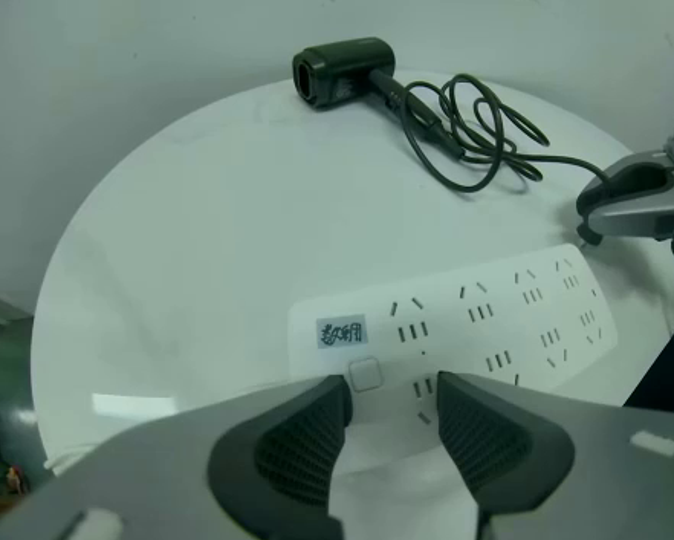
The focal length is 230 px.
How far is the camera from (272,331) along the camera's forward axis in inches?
5.60

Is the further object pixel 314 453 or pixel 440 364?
pixel 440 364

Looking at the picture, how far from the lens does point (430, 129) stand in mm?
200

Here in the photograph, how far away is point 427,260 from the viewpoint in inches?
5.95

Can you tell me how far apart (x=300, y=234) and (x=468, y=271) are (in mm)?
121

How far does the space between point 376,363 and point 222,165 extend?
23.2cm

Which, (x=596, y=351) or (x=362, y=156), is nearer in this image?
(x=596, y=351)

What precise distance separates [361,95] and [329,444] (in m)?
0.34

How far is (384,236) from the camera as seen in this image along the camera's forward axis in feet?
0.54

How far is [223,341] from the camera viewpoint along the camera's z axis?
14.3 centimetres

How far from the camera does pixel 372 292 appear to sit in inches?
5.07

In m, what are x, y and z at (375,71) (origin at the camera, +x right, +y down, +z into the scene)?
(0.034, -0.236, 0.218)

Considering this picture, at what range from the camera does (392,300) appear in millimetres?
125

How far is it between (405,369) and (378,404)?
0.89 inches

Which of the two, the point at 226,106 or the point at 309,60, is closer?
the point at 309,60

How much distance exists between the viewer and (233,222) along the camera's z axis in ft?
0.61

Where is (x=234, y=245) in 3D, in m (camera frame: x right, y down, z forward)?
(-0.078, -0.018, 0.175)

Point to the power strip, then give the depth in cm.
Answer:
[483, 317], 11.4 cm
